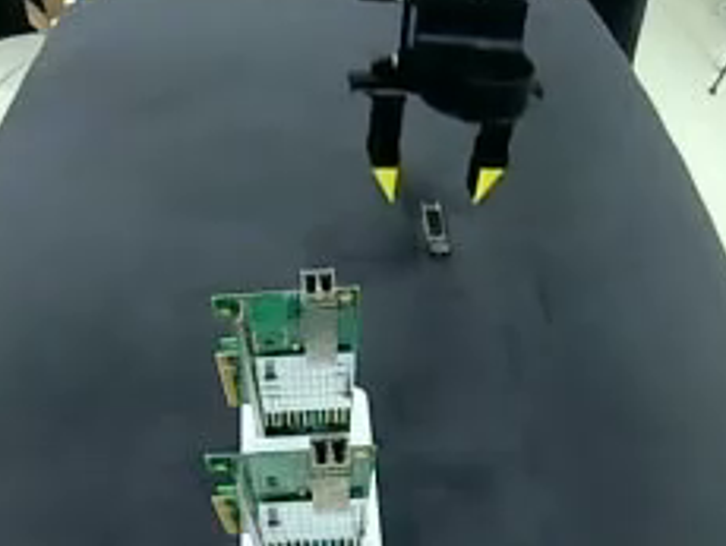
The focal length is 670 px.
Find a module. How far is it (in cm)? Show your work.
Pixel: (288, 342)
Edge pixels: (216, 351), (355, 351)
Span in pixels = 355 - 216 = 139 px
True span: about 6.7 cm
Depth = focal length * true span / span in pixels = 670 * 6.7 / 139 = 32.3 cm
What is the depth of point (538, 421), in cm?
41.2
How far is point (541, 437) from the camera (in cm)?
40.7
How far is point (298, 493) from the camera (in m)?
0.271
